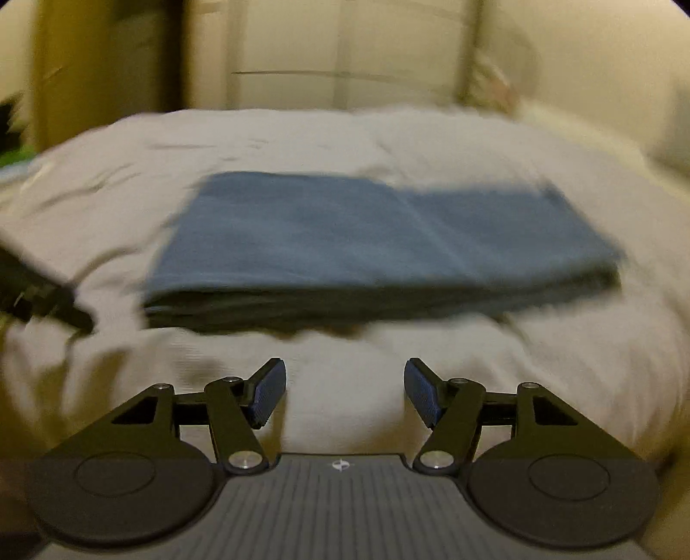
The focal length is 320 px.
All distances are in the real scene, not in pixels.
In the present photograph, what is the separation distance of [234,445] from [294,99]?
241.7 centimetres

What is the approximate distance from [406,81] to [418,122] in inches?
60.72

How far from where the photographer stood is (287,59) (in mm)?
1857

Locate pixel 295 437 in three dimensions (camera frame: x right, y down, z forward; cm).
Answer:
(-2.1, 6.7, 12.4)

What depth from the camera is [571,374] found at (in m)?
0.161

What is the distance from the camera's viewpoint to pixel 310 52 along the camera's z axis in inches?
72.01

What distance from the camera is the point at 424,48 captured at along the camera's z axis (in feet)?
5.823

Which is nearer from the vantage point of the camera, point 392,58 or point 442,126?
point 442,126

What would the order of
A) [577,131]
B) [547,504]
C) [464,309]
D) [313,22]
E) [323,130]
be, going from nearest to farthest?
[547,504], [464,309], [323,130], [577,131], [313,22]

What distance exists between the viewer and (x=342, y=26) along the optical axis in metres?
1.706

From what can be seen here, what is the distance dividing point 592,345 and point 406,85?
230.4cm

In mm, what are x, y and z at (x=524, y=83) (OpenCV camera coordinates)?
(1038, -1170, 1413)

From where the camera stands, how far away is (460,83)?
1.906 meters

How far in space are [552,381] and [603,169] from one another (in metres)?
0.877

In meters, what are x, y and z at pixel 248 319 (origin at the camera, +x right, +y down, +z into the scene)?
(-0.059, 0.024, 0.190)

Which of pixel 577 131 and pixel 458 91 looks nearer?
pixel 577 131

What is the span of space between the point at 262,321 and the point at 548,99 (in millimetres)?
1869

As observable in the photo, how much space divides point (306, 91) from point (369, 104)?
45.3cm

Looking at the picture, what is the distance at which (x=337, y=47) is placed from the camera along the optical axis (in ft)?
5.925

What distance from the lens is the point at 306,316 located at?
0.185 meters

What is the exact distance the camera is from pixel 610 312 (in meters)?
0.210

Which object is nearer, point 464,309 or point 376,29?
point 464,309

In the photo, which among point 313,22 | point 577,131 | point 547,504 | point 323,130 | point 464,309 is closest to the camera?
point 547,504
